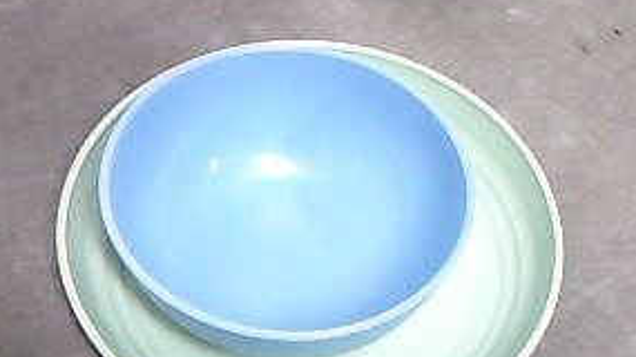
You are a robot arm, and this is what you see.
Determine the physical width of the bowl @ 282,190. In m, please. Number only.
0.136
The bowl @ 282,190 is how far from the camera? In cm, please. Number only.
43.5
